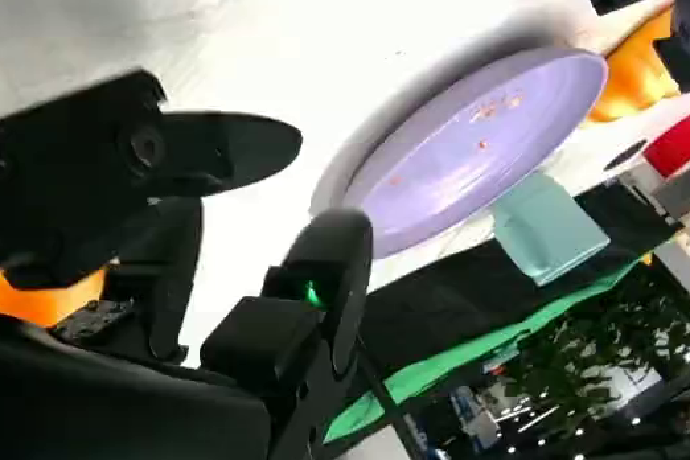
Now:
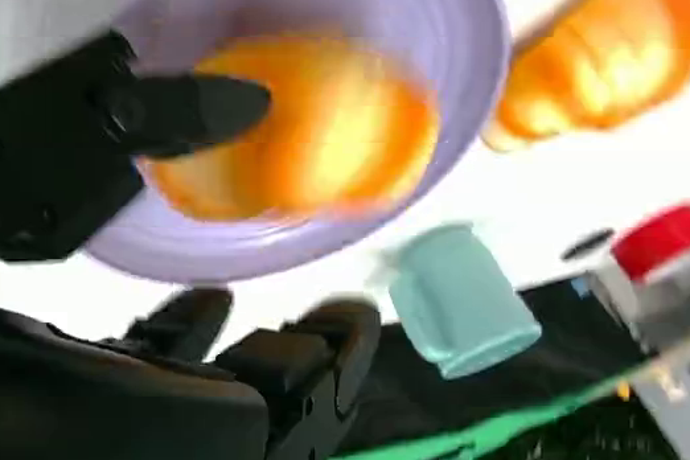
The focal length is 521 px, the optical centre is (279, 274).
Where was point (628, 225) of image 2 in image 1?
[658, 133]
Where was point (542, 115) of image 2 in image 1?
[617, 107]
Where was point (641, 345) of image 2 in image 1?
[666, 219]
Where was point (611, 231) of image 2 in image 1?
[644, 141]
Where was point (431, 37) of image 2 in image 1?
[552, 82]
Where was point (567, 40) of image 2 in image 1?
[636, 58]
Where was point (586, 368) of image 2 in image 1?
[620, 249]
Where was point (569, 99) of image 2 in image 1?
[638, 96]
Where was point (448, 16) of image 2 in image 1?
[567, 72]
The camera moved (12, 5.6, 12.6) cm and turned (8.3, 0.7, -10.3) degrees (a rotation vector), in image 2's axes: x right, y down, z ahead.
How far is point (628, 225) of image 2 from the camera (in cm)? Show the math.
Match in image 1: (658, 133)
Lens distortion: small
Without the rotation = (658, 133) rotated by (-8.3, -0.7, 10.3) degrees = (653, 279)
Disparity in y = 279 - 225 = 54 px
Pixels from centre = 279 - 274 = 5 px
Depth = (focal length * move down - pixels from centre * move ahead) / disparity = (521 * 5.6 - 5 * 12.6) / 54 = (2917.6 - 63) / 54 = 2854.6 / 54 = 52.9 cm
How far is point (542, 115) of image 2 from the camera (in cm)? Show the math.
Match in image 1: (617, 107)
Lens distortion: small
Without the rotation = (617, 107) rotated by (-8.3, -0.7, 10.3) degrees = (616, 247)
Disparity in y = 247 - 115 = 132 px
Pixels from centre = 247 - 274 = -27 px
Depth = (focal length * move down - pixels from centre * move ahead) / disparity = (521 * 5.6 - (-27) * 12.6) / 132 = (2917.6 - (-340.2)) / 132 = 3257.8 / 132 = 24.7 cm
